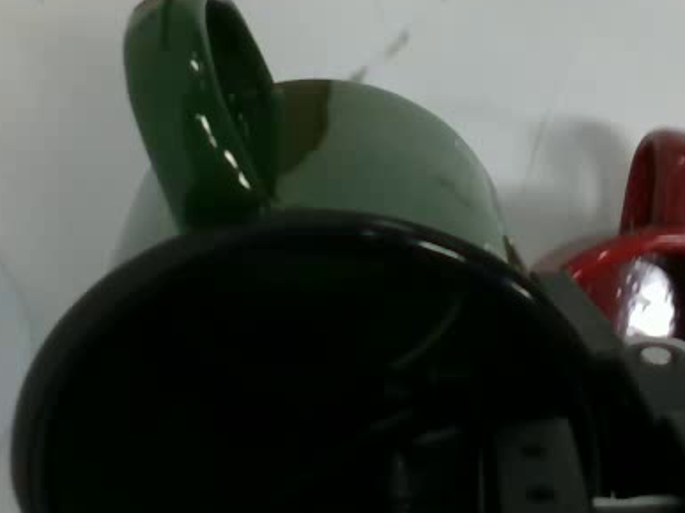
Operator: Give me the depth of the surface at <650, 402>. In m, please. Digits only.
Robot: 0.135
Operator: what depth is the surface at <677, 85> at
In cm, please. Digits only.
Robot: 37.4
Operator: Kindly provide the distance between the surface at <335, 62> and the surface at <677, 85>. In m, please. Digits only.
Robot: 0.121
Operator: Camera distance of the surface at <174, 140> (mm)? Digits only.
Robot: 142
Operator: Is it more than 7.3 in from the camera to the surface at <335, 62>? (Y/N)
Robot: Y
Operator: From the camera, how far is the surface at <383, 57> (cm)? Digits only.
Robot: 37.9
